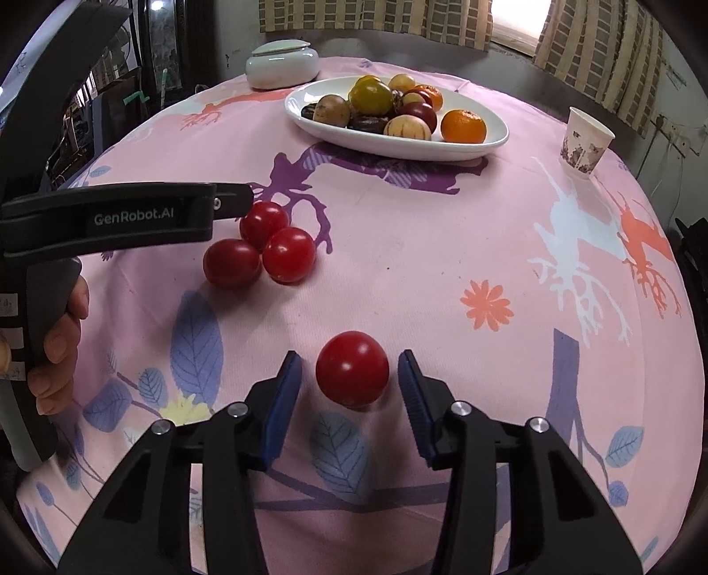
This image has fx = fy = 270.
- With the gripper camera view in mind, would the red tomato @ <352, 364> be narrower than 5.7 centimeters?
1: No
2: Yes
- 2
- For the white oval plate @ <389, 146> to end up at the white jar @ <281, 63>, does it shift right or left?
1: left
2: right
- 1
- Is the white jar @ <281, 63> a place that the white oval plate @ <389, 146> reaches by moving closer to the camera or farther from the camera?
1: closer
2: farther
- 2
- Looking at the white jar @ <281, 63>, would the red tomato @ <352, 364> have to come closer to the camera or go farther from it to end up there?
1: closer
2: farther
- 2
